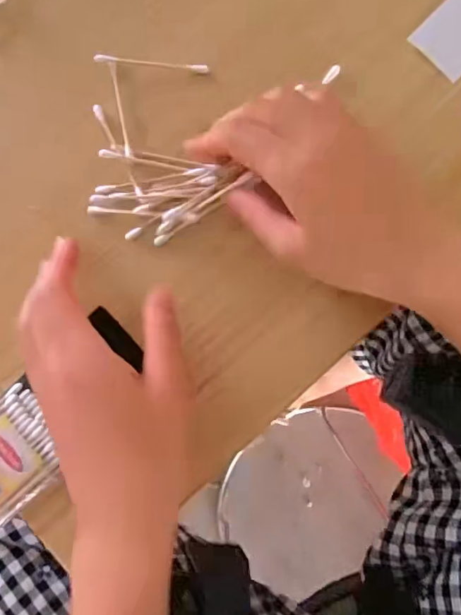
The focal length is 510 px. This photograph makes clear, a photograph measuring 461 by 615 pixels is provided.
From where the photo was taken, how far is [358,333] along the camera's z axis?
0.317 m

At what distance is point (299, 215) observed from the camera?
0.827ft

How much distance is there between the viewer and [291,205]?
25.1cm

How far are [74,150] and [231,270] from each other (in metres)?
0.132

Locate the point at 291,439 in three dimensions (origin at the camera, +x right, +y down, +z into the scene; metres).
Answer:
(0.099, 0.219, 0.873)

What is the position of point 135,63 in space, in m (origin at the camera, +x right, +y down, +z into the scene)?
(-0.060, -0.155, 0.313)

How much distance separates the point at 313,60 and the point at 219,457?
0.252 metres

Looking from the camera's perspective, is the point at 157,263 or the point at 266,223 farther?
the point at 157,263

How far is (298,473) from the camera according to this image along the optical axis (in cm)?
86.6

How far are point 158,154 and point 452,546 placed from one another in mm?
318

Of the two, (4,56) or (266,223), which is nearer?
(266,223)

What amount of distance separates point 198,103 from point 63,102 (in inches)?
3.57

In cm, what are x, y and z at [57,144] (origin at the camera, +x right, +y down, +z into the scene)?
(-11.6, -10.9, 32.8)

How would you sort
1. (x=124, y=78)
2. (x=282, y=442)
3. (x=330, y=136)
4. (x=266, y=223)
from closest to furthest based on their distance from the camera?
(x=330, y=136)
(x=266, y=223)
(x=124, y=78)
(x=282, y=442)

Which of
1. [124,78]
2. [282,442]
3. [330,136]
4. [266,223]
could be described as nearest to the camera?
[330,136]

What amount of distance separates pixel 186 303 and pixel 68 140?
135mm

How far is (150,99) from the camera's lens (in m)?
0.313

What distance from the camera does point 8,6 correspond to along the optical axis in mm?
312

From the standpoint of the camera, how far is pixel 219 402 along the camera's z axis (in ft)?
1.056

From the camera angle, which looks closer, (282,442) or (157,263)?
(157,263)

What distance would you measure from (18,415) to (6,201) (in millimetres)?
146

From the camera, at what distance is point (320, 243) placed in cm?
25.5

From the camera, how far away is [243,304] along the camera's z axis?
1.062 ft
